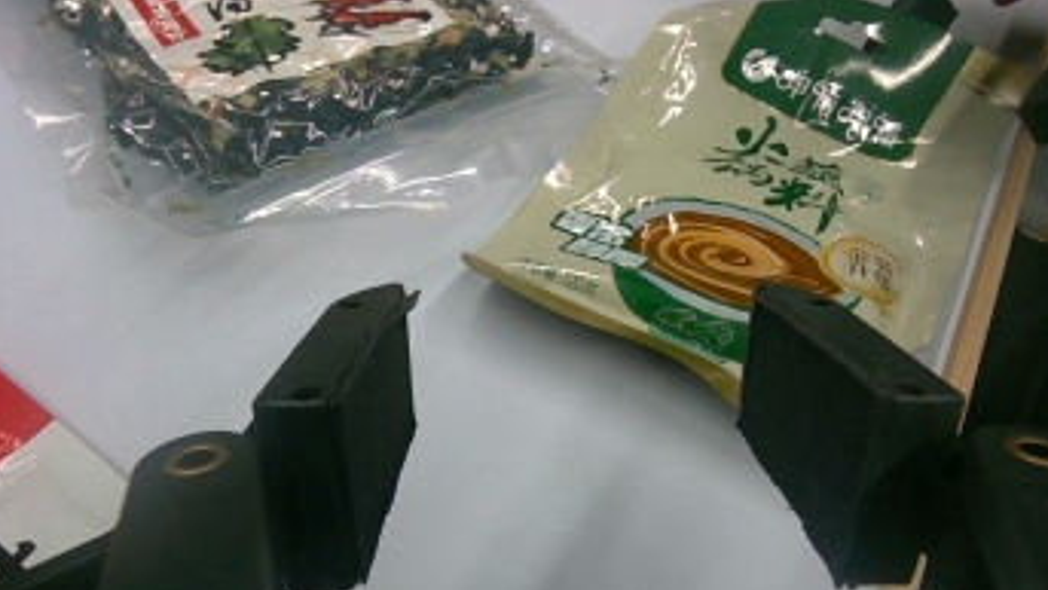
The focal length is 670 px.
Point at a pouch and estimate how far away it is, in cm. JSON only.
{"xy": [743, 194], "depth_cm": 20.6}
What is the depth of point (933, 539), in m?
0.076
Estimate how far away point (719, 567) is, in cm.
15.8
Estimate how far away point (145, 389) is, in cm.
16.9
